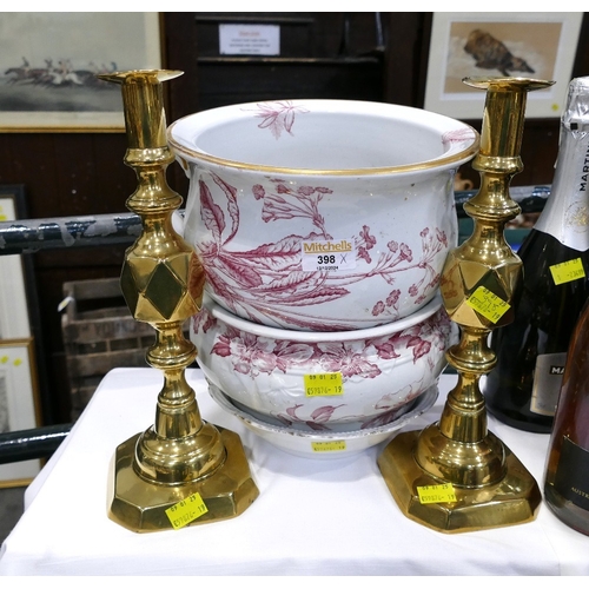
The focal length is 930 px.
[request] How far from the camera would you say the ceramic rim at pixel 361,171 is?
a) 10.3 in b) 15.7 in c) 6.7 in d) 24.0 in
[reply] d
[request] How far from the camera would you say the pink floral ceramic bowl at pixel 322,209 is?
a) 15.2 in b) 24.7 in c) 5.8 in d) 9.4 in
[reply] b
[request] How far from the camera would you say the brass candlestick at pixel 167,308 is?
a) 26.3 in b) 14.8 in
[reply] a
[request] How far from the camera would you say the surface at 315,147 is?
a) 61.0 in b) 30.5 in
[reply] b
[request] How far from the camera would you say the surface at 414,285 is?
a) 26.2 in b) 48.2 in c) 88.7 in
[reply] a
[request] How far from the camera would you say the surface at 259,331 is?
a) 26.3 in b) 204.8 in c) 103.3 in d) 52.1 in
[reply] a
